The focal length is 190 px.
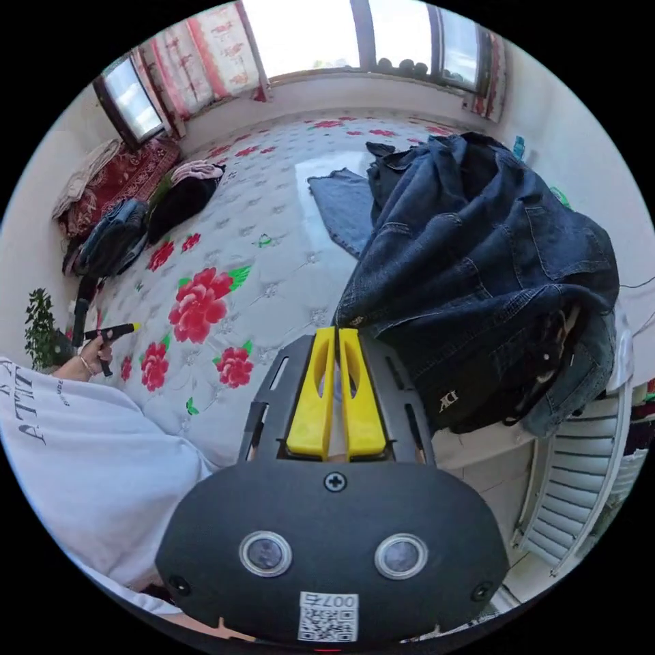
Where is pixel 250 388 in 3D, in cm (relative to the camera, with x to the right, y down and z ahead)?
(-15.3, 11.0, 36.5)

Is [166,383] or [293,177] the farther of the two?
[293,177]

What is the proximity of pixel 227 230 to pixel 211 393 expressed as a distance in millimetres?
510

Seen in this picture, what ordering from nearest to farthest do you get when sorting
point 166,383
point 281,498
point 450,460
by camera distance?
point 281,498 < point 450,460 < point 166,383

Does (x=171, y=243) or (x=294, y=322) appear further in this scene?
(x=171, y=243)

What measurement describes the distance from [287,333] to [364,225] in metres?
0.352

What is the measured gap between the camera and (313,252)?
454 mm

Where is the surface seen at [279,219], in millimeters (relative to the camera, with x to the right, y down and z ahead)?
(-140, -348, 515)

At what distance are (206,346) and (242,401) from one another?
0.165 m

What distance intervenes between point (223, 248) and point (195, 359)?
0.342m

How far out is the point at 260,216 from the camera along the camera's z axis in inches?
21.04

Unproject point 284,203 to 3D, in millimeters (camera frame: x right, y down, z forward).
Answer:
(-137, -430, 542)

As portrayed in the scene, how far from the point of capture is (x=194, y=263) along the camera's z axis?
0.510 metres

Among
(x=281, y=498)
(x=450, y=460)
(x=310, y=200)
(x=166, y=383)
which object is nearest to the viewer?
(x=281, y=498)

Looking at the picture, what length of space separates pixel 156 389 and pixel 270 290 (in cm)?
42.2

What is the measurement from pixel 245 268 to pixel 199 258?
215 mm

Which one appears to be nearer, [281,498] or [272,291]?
[281,498]

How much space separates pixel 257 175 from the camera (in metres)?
0.654

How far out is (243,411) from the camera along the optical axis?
351 mm

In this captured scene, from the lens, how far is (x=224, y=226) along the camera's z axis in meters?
0.548

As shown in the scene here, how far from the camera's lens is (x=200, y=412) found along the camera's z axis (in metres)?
0.360

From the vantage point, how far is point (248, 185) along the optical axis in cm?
63.0

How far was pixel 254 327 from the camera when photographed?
40.6 cm
